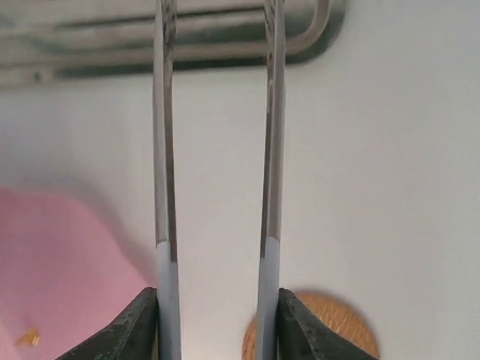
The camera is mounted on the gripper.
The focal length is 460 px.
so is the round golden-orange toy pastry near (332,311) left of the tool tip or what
No.
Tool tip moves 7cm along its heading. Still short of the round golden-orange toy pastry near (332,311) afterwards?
Yes.
